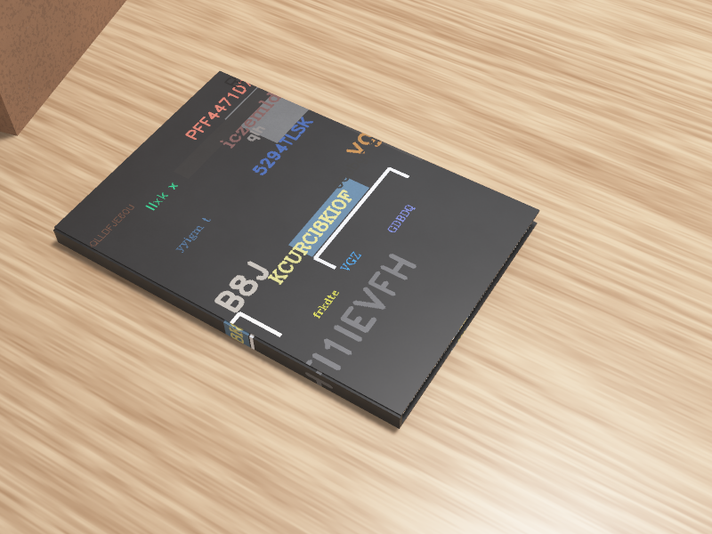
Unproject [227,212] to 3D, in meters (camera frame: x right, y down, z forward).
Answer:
(-0.060, -0.025, 0.450)

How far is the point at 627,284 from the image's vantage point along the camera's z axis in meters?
0.434

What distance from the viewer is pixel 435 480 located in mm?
378

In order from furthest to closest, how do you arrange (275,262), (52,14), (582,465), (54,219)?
(52,14) > (54,219) > (275,262) > (582,465)

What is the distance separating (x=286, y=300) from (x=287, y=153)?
0.088 meters

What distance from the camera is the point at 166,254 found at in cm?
43.5

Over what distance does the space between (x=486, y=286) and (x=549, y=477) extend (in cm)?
8.8

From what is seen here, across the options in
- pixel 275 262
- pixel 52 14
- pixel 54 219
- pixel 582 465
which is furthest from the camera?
pixel 52 14

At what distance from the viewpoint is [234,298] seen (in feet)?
1.378

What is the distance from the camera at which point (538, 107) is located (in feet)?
1.657

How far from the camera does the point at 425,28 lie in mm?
545

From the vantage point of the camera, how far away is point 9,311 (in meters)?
0.430

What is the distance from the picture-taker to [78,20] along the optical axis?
0.522 meters

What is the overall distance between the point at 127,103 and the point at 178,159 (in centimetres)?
6.2

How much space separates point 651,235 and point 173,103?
25.1 centimetres

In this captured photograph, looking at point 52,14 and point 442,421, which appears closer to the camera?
point 442,421

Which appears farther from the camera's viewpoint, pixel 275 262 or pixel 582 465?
pixel 275 262

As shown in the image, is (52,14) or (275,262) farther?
(52,14)

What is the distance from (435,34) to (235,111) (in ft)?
0.420

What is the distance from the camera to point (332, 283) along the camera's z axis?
424 millimetres

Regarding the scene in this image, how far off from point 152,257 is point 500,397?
16.5 cm

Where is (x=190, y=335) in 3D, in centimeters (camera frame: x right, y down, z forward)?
(-7.2, 3.0, 42.1)

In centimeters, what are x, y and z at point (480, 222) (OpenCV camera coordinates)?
(5.7, -2.1, 44.5)
